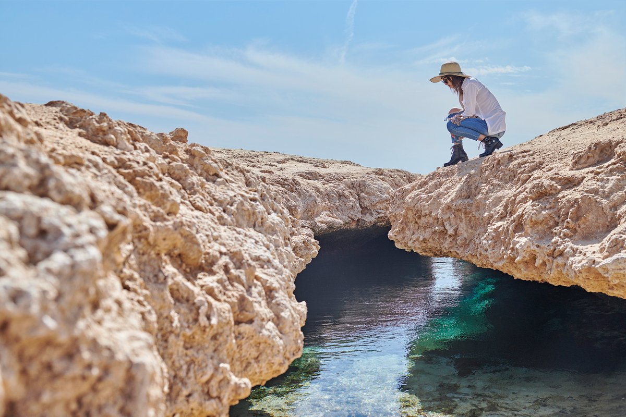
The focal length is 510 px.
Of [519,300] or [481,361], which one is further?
[519,300]

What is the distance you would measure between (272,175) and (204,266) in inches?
216

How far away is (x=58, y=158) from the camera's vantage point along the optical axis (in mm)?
1944

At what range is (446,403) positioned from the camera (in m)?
4.58

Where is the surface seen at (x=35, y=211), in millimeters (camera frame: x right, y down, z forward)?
(-720, 7, 1312)

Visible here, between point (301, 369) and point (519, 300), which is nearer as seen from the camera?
point (301, 369)

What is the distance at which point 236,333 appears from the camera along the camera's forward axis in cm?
235

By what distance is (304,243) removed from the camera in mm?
4359

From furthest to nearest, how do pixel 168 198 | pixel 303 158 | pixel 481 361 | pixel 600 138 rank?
1. pixel 303 158
2. pixel 481 361
3. pixel 600 138
4. pixel 168 198

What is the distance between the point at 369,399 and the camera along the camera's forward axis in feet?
15.4

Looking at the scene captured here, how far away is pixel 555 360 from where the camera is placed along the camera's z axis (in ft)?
17.4

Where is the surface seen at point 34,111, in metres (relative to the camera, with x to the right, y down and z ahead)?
(-1.40, -0.49, 2.54)

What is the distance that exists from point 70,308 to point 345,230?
24.3ft

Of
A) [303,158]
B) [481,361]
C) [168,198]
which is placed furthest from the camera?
[303,158]

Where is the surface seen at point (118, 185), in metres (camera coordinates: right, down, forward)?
(-0.81, -0.09, 2.10)

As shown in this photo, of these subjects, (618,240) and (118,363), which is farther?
(618,240)

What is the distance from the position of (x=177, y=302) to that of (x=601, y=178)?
11.4 ft

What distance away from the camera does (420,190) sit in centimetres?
599

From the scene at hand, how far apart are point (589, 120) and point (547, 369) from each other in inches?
116

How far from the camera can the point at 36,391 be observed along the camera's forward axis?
1.23 m

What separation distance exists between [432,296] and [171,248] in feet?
22.3

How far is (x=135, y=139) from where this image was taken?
275 centimetres

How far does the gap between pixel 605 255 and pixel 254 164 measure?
234 inches
